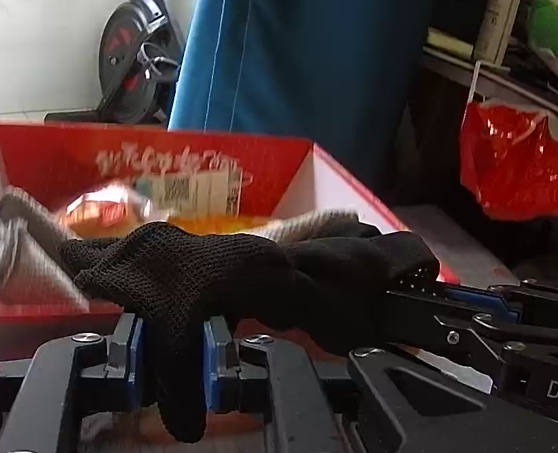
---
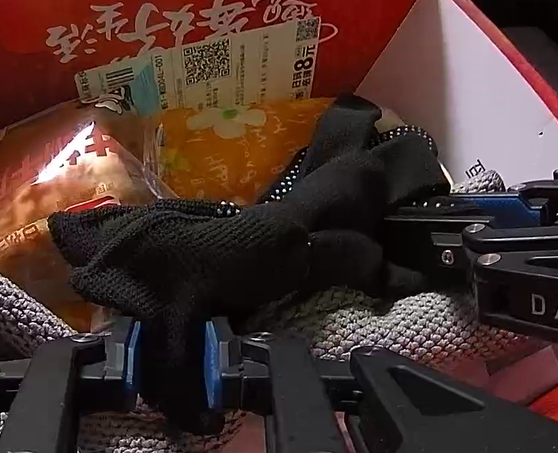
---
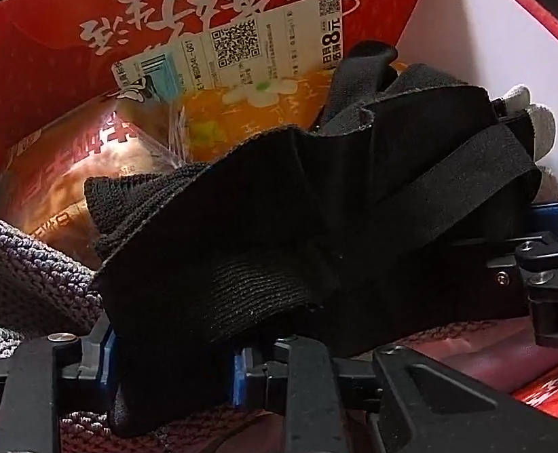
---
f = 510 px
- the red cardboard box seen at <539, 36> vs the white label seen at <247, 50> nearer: The red cardboard box.
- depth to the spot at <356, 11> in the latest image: 10.6 in.
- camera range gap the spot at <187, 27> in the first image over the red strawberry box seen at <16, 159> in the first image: 49.5 in.
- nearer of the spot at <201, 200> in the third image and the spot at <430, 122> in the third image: The spot at <201, 200> in the third image.
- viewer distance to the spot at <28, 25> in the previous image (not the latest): 7.1 in.
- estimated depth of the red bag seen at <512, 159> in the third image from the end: 21.2 in.
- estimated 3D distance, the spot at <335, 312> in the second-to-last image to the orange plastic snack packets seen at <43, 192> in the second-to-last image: 4.3 in.
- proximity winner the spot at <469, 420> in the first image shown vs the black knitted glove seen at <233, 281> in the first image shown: The spot at <469, 420> in the first image shown.
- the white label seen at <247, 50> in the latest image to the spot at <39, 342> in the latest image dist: 8.2 in.
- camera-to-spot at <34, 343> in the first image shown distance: 8.4 in.
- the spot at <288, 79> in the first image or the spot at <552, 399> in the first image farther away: The spot at <288, 79> in the first image.
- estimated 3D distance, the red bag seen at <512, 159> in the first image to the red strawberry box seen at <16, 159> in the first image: 20.2 in.
